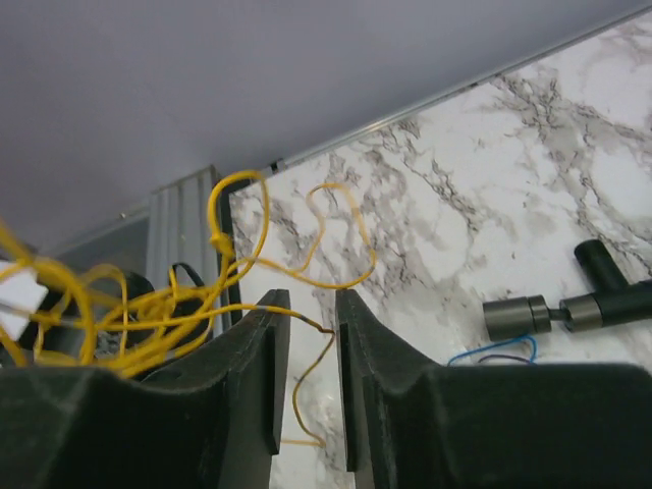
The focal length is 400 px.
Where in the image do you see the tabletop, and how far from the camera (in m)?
(571,132), 0.374 m

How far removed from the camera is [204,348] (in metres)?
0.091

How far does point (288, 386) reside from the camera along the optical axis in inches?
12.60

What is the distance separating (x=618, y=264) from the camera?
0.955ft

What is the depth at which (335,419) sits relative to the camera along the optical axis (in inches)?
11.58

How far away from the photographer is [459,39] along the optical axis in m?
0.474

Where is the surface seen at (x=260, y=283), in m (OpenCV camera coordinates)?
(-0.067, 0.036, 0.391)

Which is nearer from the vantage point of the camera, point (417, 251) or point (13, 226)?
point (417, 251)

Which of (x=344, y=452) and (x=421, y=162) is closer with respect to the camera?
(x=344, y=452)

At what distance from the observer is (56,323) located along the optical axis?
0.750 feet

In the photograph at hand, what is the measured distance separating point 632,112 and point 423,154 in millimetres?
191

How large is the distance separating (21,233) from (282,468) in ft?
1.602

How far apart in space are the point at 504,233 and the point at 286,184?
241 mm

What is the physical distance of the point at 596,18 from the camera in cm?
49.3

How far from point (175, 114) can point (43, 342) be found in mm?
318

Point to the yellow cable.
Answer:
[217,240]

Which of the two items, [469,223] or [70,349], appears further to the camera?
[469,223]

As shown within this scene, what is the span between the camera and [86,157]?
0.477 metres

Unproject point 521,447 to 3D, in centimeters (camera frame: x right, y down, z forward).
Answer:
(1.4, 1.5, 3.0)
